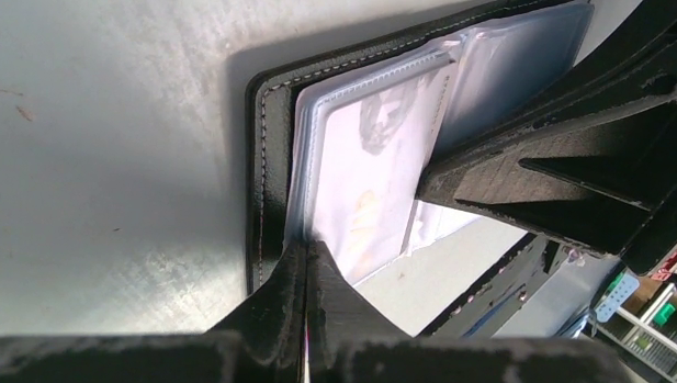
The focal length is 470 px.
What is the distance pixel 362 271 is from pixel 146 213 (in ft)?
0.304

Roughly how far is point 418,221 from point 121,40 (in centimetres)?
13.1

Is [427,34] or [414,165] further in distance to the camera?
[414,165]

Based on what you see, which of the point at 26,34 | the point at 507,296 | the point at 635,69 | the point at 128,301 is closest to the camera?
the point at 26,34

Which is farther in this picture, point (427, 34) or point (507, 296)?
point (507, 296)

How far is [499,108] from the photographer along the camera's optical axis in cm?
18.2

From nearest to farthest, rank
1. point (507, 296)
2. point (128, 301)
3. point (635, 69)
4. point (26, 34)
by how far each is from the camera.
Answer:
point (26, 34)
point (128, 301)
point (635, 69)
point (507, 296)

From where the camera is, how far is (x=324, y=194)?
135 millimetres

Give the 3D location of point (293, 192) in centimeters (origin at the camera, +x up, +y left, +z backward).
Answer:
(0.0, 1.3, -13.0)

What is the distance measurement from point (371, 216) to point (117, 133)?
0.090 m

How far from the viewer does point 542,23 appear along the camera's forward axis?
168mm

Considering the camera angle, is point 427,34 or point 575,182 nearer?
point 427,34

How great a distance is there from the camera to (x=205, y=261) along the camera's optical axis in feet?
0.429

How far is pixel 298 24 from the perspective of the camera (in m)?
0.108

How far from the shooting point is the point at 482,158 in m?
0.164

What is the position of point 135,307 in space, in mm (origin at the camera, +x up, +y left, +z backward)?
(-31, 54, -122)

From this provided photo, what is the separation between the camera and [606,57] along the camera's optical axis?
0.171m

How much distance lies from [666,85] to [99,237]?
0.167m

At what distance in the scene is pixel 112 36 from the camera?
0.269ft

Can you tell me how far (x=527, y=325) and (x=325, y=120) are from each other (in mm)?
500

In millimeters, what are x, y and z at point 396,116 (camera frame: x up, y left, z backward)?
(22, -17, -139)

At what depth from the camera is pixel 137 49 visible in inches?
3.40

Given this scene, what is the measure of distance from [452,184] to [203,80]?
101 mm
